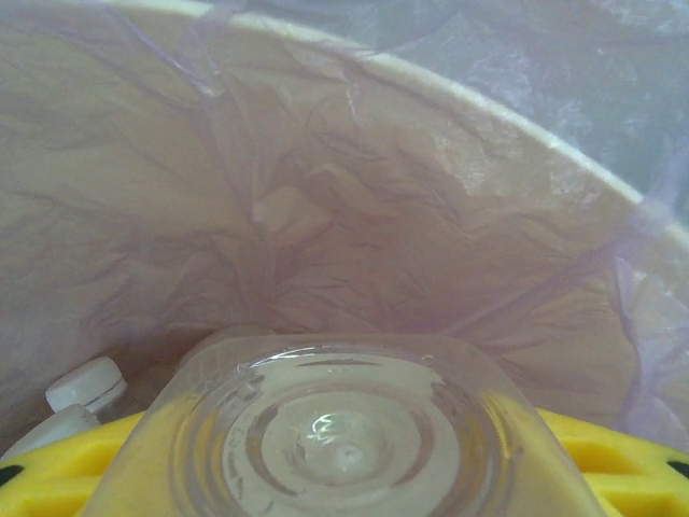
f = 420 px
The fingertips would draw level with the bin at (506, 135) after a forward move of 0.8 cm.
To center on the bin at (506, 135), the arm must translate right.
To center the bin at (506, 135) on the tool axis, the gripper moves 2.9 cm to the right and 6.0 cm up.
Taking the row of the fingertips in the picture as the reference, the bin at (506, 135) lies above it.
